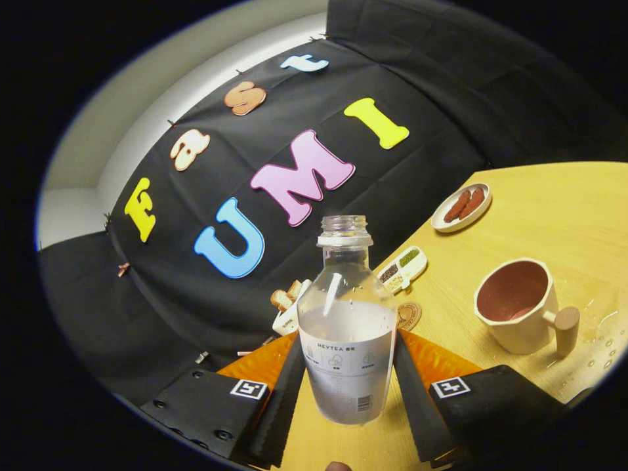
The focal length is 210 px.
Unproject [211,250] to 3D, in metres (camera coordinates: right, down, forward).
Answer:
(-0.435, 0.068, 0.832)

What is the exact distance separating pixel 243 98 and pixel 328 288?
1.149 m

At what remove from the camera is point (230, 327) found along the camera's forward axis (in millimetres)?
839

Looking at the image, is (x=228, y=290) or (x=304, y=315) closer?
(x=304, y=315)

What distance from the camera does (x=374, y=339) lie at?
0.096m

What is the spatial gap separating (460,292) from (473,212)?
274 millimetres

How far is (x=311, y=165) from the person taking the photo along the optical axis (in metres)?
0.794

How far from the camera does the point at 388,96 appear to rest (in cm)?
76.9

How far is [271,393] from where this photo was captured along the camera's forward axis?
2.67 inches

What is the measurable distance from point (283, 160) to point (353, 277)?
79.3cm

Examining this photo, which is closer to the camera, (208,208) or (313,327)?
(313,327)

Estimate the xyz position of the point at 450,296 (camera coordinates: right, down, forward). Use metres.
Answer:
(0.243, 0.128, 0.317)

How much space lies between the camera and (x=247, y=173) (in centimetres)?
81.4

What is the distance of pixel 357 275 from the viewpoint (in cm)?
11.4

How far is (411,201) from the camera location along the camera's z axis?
30.54 inches

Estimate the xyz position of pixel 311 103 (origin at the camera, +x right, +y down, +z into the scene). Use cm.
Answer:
(-4.5, -67.2, 79.2)

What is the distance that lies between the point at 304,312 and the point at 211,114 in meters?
1.183

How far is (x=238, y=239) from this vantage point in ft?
2.693

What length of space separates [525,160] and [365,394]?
3.788ft

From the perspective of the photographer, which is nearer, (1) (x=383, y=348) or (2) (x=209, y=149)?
(1) (x=383, y=348)

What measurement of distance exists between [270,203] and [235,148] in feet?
1.107
